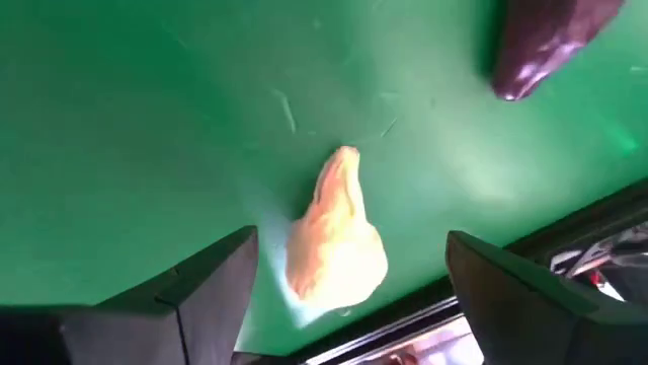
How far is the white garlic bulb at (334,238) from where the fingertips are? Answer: 1.5 cm.
